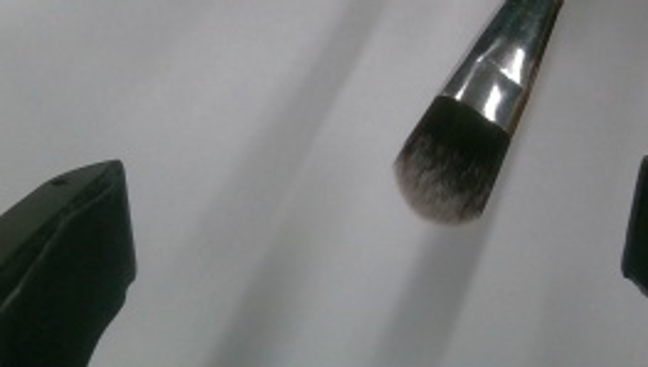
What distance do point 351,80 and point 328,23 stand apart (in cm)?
2.7

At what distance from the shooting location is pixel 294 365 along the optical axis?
16.5cm

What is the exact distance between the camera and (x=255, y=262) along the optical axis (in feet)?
0.573

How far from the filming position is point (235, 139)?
7.43 inches

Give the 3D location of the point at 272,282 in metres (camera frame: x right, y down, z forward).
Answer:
(-0.017, 0.031, 0.173)

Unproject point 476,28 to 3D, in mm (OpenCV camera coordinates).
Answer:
(63, -64, 216)

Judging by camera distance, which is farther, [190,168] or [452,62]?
[452,62]

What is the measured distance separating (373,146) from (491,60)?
8.8 centimetres

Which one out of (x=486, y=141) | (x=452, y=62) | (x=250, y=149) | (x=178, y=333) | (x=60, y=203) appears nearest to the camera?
(x=60, y=203)

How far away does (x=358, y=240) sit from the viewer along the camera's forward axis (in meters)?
0.181

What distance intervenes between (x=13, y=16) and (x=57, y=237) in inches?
6.56

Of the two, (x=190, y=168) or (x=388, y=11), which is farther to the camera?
(x=388, y=11)

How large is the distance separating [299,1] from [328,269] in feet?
0.356

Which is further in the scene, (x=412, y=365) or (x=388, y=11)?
(x=388, y=11)

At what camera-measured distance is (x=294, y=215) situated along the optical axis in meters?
0.182

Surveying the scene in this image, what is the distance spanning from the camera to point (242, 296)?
17.1 centimetres

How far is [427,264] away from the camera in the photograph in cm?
18.0

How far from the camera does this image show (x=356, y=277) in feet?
0.579

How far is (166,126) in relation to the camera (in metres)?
0.188

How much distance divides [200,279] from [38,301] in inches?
4.18

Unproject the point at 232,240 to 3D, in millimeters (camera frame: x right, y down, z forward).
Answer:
(-30, 18, 176)

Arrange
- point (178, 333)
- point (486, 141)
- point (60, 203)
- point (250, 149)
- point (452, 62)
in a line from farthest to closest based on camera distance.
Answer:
point (452, 62)
point (250, 149)
point (178, 333)
point (486, 141)
point (60, 203)

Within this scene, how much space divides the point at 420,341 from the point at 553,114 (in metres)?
0.102
